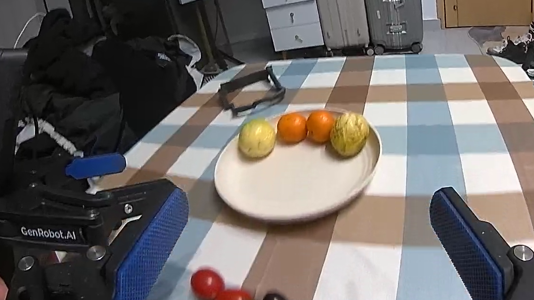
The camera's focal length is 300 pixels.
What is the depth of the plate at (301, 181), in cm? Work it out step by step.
True span ≈ 17.8 cm
Edge pixels: (215, 182), (375, 170)
Span in the image = √((375 - 215)² + (182 - 170)²) = 160 px
Distance from the camera = focal length × true span / span in the image = 300 × 17.8 / 160 = 33.4 cm
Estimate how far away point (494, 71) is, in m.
0.47
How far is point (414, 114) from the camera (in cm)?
40.4
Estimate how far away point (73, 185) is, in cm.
17.9
